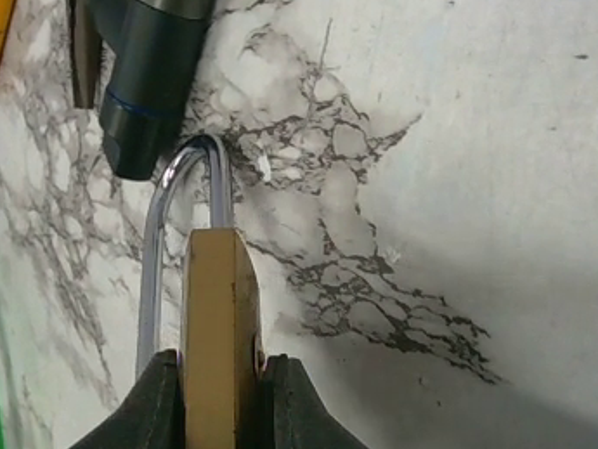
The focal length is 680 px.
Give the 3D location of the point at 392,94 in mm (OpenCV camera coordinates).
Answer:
(21, -29, 158)

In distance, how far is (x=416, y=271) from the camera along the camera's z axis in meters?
0.15

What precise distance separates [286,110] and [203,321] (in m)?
0.09

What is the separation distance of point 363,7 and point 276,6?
36 millimetres

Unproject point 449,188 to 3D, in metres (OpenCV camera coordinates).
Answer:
(0.031, -0.007, 0.145)

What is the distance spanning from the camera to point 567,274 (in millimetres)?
124

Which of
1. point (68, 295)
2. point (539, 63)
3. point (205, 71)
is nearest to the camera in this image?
point (539, 63)

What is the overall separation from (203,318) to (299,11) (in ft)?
0.33

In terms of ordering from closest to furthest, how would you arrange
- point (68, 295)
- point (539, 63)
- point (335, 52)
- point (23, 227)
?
point (539, 63)
point (335, 52)
point (68, 295)
point (23, 227)

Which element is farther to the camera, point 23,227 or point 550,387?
point 23,227

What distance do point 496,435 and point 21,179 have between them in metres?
0.33

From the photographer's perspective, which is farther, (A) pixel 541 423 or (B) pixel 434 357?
(B) pixel 434 357

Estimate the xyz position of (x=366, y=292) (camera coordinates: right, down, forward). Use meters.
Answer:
(0.016, 0.017, 0.165)

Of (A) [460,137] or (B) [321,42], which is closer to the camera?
(A) [460,137]

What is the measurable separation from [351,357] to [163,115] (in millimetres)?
105

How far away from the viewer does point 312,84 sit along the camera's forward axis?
0.18 meters

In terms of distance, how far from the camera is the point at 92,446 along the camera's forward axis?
9.0 cm

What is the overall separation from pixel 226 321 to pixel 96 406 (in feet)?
0.71

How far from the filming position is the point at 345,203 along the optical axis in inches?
6.72

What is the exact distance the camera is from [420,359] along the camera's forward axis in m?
0.15

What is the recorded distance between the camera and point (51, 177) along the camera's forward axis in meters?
0.34

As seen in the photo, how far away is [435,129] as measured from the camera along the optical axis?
148 mm

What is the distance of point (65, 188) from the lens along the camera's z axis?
1.088 feet
